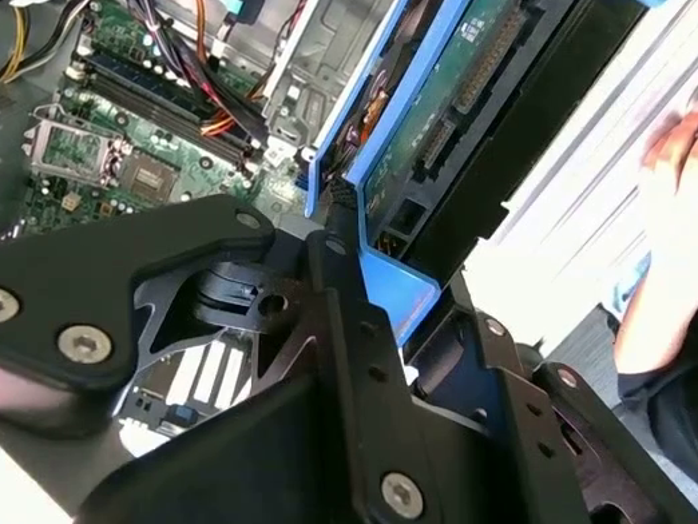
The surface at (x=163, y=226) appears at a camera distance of 9.4 cm.
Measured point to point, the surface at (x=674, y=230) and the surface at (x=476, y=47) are 44.6 cm apart.
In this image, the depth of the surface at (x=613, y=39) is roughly 10.6 cm.
